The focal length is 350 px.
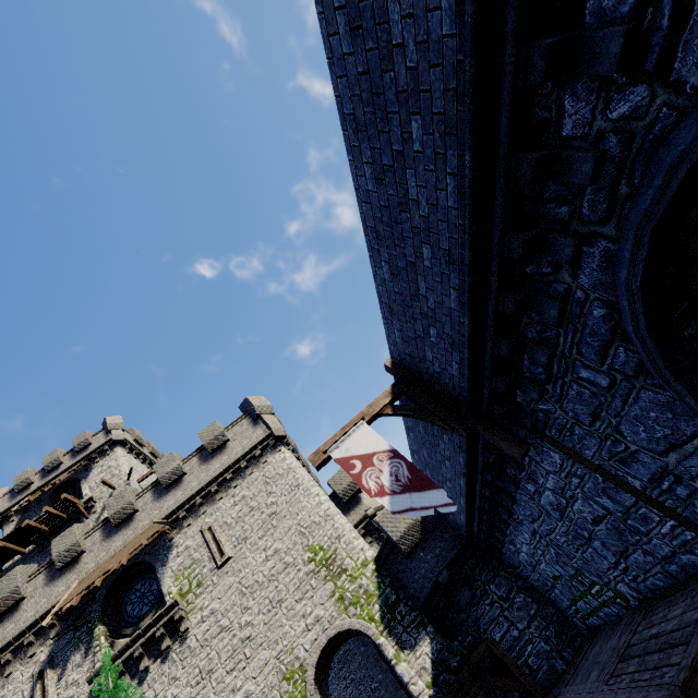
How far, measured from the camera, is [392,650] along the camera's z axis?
13.2 metres

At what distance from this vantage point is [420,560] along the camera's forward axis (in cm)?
1434

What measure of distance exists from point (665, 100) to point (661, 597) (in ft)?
29.6

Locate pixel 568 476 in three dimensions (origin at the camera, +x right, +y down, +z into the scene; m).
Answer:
(4.65, 2.69, 7.38)

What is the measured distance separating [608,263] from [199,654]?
65.2ft

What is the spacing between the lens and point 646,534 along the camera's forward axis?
6625 millimetres

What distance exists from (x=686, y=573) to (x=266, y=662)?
14.9 m

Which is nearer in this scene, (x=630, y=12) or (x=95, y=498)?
(x=630, y=12)

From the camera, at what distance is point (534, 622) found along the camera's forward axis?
41.0ft

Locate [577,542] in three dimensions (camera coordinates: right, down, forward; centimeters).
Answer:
(570, 483, 870)

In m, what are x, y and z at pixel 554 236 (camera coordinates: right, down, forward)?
(2.65, -1.45, 4.49)

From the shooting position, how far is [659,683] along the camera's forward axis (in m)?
4.74

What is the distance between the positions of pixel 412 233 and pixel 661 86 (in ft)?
10.9

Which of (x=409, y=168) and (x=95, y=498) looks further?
(x=95, y=498)

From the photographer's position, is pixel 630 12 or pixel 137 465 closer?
pixel 630 12

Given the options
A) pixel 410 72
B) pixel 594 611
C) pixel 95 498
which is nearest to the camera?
pixel 410 72

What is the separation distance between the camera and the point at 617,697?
19.1 ft

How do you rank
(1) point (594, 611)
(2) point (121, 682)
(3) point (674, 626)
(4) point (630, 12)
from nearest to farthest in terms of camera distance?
(4) point (630, 12), (3) point (674, 626), (2) point (121, 682), (1) point (594, 611)

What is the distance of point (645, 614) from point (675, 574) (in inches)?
59.4

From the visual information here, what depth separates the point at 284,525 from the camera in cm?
1775

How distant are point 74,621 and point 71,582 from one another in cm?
180

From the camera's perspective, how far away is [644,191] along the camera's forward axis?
3.50 meters

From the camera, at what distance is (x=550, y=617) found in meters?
12.5
